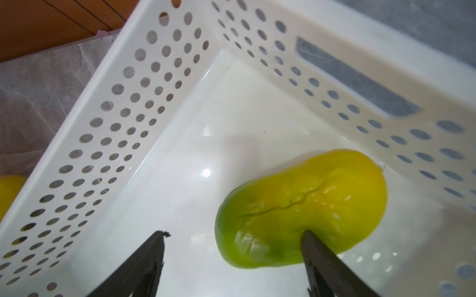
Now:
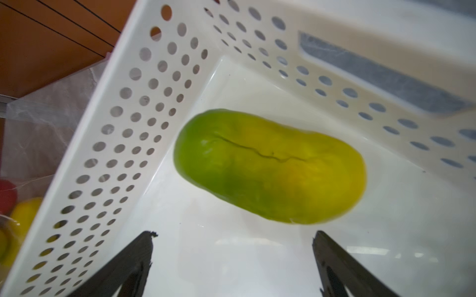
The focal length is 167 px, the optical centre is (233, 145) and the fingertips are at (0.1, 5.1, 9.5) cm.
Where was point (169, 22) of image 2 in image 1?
[177, 10]
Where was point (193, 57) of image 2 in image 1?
[195, 46]
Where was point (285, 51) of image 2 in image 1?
[282, 52]
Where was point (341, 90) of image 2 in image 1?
[325, 92]
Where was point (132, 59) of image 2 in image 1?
[137, 42]
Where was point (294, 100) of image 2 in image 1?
[283, 98]
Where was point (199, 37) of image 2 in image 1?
[203, 28]
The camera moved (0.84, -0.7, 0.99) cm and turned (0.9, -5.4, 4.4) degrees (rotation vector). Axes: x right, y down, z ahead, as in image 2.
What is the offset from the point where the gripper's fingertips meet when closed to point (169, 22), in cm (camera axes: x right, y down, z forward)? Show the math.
Match in image 1: (177, 10)
Lens distortion: small
Corrected for the turn = (177, 10) rotated by (-0.9, 5.4, -4.4) degrees = (185, 22)
Disparity in x = 185 - 169 = 16 px
Pixels from centre = 185 - 233 = -48 px
Depth = (focal length * move right - pixels from centre * move ahead) / disparity = (167 * 0.84 - (-48) * 0.99) / 16 = (140.28 - (-47.52)) / 16 = 187.8 / 16 = 11.7 cm
Right of the camera ~ -4.5 cm
Down from the camera ~ -8.0 cm
From the fingertips = (right, down, depth) - fingertips = (-4.5, -8.0, 11.7) - (0.1, 5.1, 9.5) = (-4.6, -13.1, 2.2) cm
Between the fingers? no
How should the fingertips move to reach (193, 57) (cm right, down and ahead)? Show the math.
Match in image 1: (195, 46)
Lens distortion: small, but non-square pixels can throw off triangulation
Depth ~ 13.6 cm
Right of the camera ~ -3.3 cm
Down from the camera ~ -6.7 cm
From the fingertips = (right, down, depth) - fingertips = (-3.3, -6.7, 13.6) - (0.1, 5.1, 9.5) = (-3.4, -11.8, 4.1) cm
Between the fingers? no
